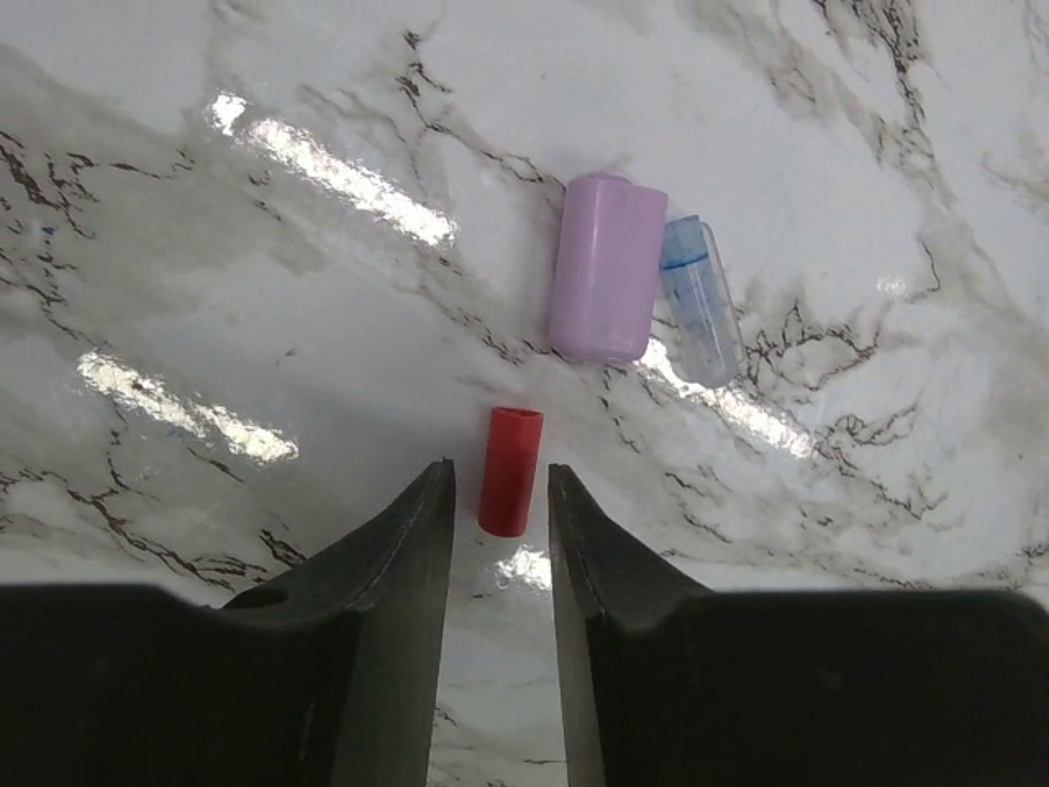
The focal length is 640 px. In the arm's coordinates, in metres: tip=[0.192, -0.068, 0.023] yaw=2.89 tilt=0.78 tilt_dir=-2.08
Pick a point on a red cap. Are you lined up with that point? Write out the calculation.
Red cap: at (515, 430)
Spot straight below the gripper: (496, 476)
Offset right in the picture: about 0.004 m
Offset up in the picture: about 0.011 m
Picture right, in the arm's axes = (cos(yaw), sin(yaw)) = (cos(2.89), sin(2.89)) = (-0.969, 0.249)
Picture up, in the arm's axes = (-sin(yaw), cos(yaw)) = (-0.249, -0.969)
Move = offset right * picture right + offset up * picture up = 0.004 * (-0.969, 0.249) + 0.011 * (-0.249, -0.969) = (-0.007, -0.010) m
Goal = tip + move = (0.192, -0.068) + (-0.007, -0.010) = (0.185, -0.078) m
Length of the move = sqrt((-0.007)^2 + (-0.010)^2) = 0.012 m
Lined up (within 0.02 m)? 0.012 < 0.02, so yes
